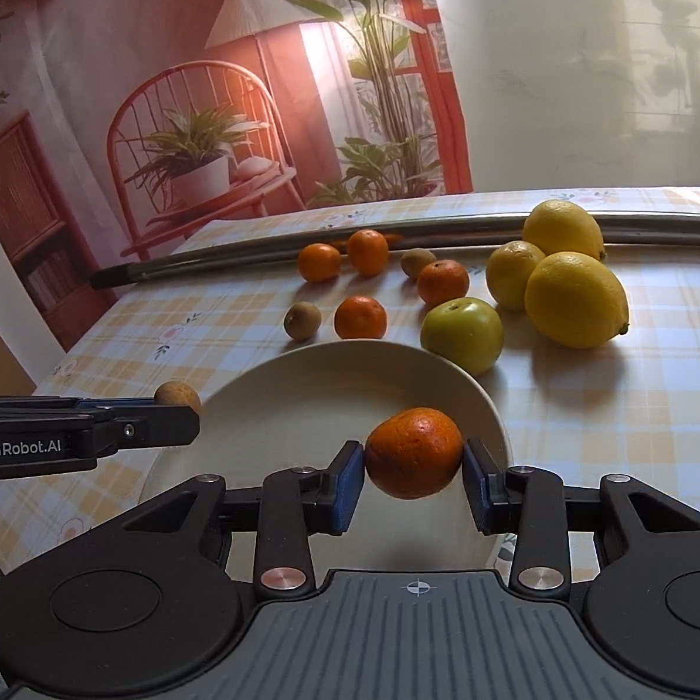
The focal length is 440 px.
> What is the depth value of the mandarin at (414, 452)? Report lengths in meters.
0.127 m
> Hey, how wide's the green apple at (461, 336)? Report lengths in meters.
0.048 m
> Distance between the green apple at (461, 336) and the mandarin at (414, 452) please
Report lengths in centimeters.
12.1 cm
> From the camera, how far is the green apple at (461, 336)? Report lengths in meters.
0.239 m
